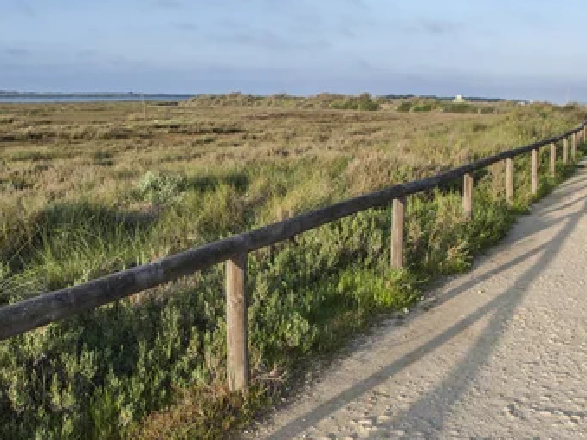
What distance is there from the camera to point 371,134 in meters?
39.4

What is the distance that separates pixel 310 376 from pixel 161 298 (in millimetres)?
1523

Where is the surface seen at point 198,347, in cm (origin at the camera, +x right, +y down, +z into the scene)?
(-70, 94, 457)

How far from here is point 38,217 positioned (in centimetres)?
829

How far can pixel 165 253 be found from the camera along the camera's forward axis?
21.7 ft

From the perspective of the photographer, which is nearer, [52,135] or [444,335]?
[444,335]

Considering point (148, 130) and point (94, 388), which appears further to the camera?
point (148, 130)

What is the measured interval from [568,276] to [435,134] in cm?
2525

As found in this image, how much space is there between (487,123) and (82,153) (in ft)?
79.9

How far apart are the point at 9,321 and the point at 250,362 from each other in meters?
1.97

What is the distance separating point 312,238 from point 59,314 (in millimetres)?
4441

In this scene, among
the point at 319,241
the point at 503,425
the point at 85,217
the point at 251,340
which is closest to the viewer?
the point at 503,425

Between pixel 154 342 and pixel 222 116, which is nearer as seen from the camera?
pixel 154 342

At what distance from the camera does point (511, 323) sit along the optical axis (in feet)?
18.8

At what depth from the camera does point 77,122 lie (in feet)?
182

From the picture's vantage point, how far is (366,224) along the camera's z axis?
7.89 metres

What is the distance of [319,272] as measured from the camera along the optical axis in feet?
21.7

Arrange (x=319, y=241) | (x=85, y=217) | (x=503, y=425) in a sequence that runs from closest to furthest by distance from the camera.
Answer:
1. (x=503, y=425)
2. (x=319, y=241)
3. (x=85, y=217)

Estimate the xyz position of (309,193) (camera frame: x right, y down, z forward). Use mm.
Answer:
(228, -413, 9981)

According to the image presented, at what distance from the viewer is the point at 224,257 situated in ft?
13.4

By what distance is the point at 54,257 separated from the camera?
6886 mm

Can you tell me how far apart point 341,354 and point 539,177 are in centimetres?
1273

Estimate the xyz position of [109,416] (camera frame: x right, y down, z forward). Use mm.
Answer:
(-1105, 1183, 3663)
